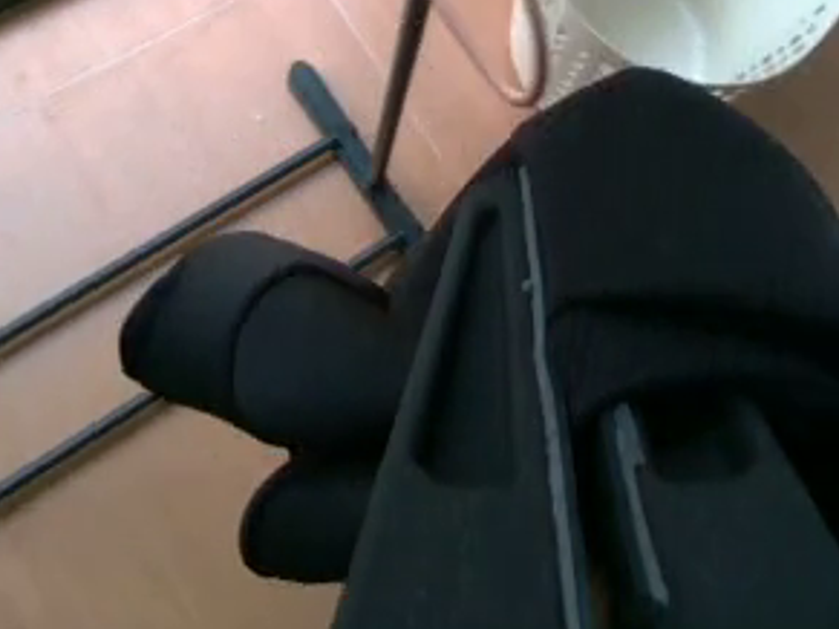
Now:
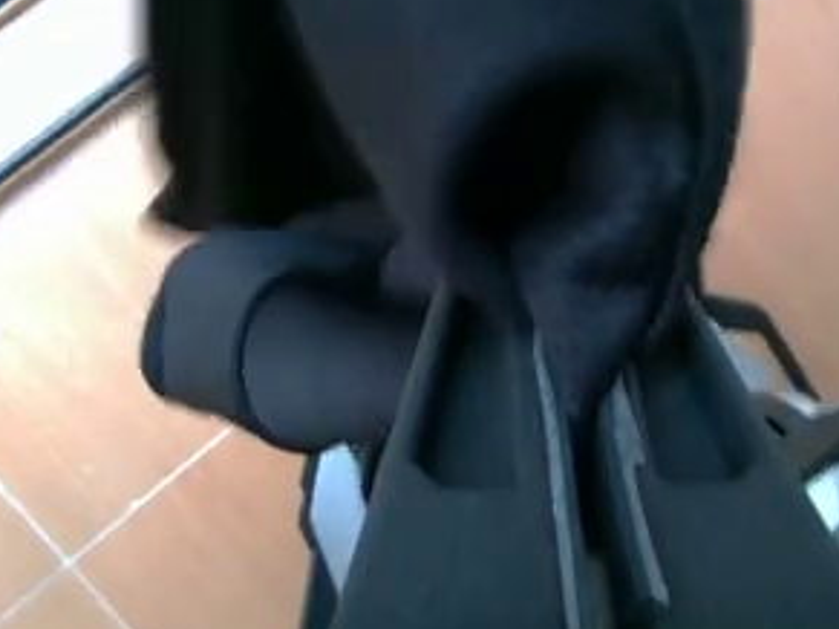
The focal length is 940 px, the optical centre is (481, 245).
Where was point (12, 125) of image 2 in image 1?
[96, 396]
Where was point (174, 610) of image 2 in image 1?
out of view
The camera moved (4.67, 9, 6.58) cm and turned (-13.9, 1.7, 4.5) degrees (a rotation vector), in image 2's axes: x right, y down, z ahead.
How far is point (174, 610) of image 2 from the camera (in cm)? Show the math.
In image 1: out of view, so can't triangulate
Estimated depth ~ 119.3 cm
